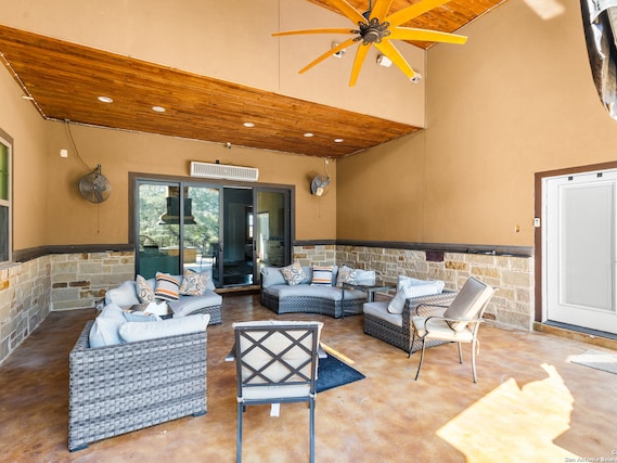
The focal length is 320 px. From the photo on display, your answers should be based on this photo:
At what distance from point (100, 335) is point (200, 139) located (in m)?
5.04

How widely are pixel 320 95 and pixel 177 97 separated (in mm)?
1943

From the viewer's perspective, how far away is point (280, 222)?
7492 mm

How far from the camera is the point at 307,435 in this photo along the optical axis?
2119 millimetres

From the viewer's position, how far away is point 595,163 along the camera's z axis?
12.0 feet

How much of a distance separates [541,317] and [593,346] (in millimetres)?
615

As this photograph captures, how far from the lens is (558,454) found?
6.32ft

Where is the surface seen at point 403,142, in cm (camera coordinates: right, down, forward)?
(181, -168, 604)

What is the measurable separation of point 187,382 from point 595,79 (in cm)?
285

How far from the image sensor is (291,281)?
5580 mm

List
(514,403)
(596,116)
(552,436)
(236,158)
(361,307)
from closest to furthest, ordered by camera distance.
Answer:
1. (552,436)
2. (514,403)
3. (596,116)
4. (361,307)
5. (236,158)

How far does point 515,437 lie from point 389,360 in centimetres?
132

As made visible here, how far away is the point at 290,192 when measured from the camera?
748 centimetres

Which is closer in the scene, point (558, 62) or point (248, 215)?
point (558, 62)

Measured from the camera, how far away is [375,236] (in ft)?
22.2

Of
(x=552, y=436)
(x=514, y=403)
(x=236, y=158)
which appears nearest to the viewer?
(x=552, y=436)

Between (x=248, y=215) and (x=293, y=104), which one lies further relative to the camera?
(x=248, y=215)

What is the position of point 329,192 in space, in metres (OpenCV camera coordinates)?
(0.52, -0.97, 7.93)

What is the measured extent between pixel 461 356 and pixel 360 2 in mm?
4563

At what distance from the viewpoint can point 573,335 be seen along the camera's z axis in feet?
12.6

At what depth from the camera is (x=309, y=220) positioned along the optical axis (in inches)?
303

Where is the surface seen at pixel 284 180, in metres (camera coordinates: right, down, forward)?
(-0.55, -1.17, 7.37)

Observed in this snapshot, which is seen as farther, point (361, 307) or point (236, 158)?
point (236, 158)
